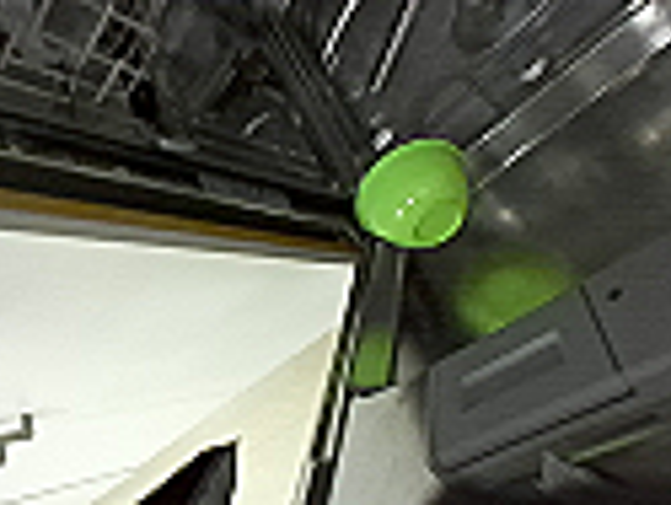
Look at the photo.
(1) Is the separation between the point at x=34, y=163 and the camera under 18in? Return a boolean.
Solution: true
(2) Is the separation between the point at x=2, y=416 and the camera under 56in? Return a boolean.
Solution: true
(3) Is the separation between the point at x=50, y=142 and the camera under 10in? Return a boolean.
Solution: false
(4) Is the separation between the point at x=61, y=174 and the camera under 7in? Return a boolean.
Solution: false
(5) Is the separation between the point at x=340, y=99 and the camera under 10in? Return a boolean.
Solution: false
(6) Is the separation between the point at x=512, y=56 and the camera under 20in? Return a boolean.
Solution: false
